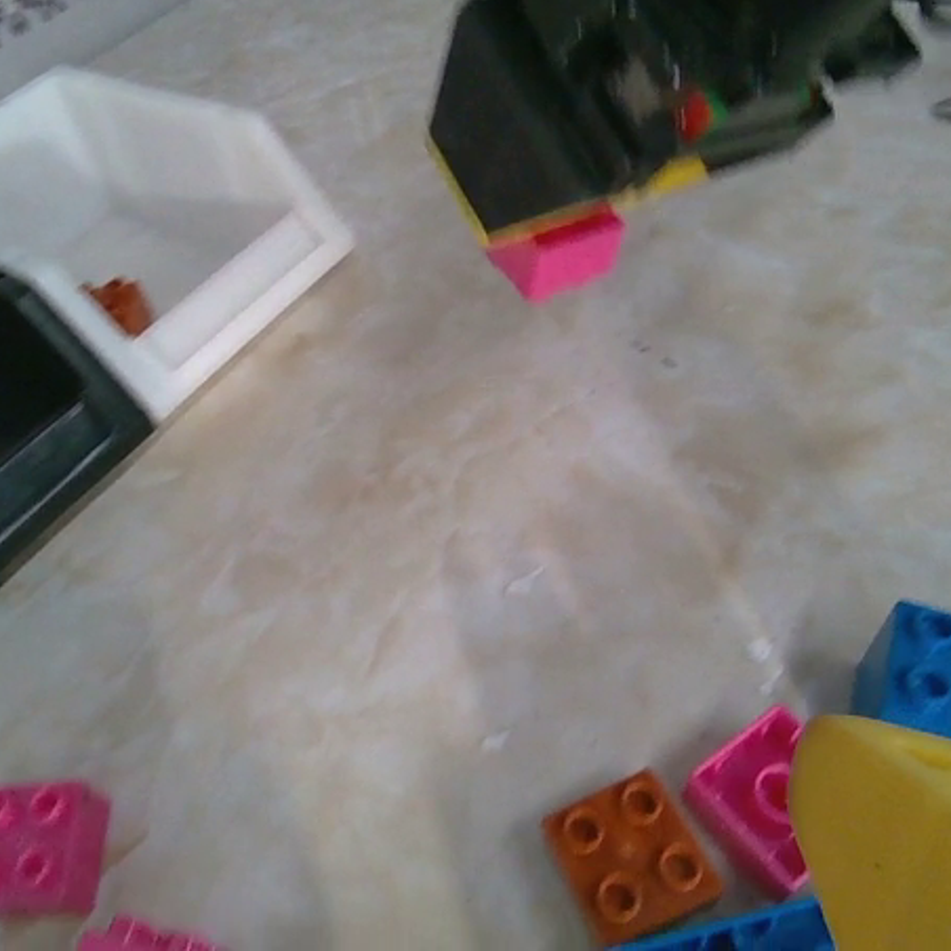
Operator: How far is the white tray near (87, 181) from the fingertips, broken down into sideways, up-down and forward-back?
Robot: 15.5 cm to the left, 0.9 cm up and 38.9 cm forward
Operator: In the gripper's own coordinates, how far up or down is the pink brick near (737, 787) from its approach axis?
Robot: 9.1 cm down
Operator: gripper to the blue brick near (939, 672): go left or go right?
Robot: right
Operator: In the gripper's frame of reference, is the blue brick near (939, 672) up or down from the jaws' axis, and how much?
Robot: 5.7 cm down
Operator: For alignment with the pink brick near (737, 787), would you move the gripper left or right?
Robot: right
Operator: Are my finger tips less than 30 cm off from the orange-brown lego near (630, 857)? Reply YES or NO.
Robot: YES
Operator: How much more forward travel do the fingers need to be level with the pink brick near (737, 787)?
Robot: 7.7 cm
